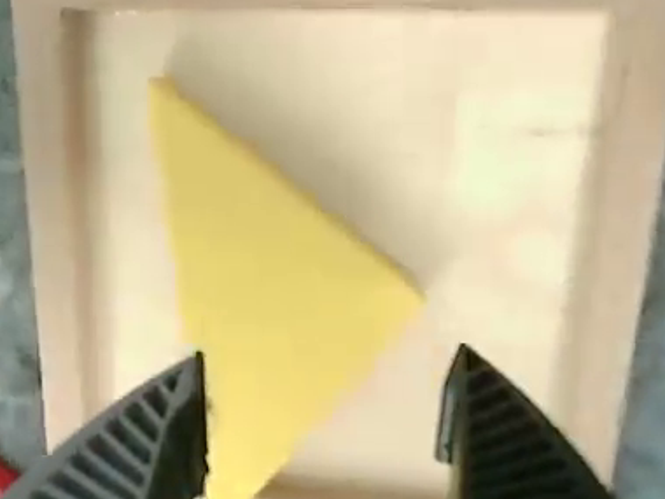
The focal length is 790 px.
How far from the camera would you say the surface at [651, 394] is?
Roughly 16.2 cm from the viewpoint.
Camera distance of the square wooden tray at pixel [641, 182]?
It's roughly 14.4 cm from the lens.
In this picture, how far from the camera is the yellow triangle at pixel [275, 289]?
Roughly 15.3 cm from the viewpoint.
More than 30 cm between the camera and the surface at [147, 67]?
no
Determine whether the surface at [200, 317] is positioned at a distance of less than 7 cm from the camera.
no
